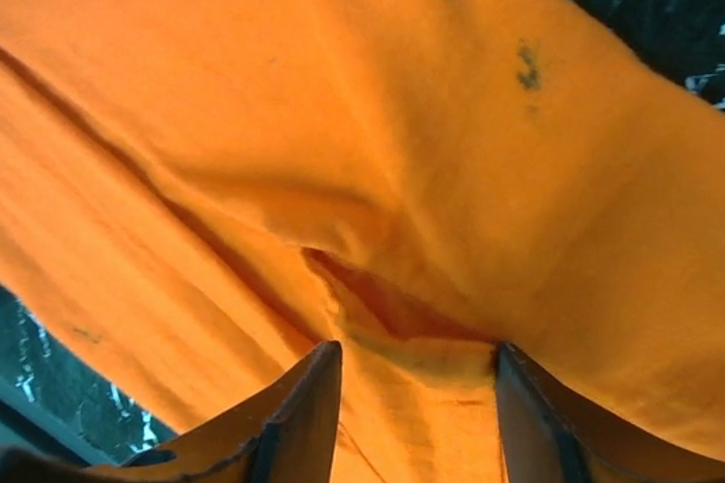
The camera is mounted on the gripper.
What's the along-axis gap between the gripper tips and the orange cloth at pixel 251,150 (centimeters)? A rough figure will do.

5

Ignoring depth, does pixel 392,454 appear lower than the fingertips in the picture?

yes

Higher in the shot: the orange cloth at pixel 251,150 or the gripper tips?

the orange cloth at pixel 251,150

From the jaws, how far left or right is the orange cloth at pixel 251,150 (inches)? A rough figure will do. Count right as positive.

-2

